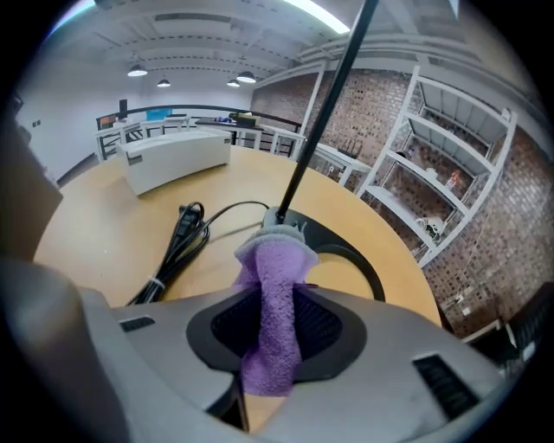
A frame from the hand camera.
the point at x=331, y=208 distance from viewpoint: 10.9 inches
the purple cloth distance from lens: 2.9 inches
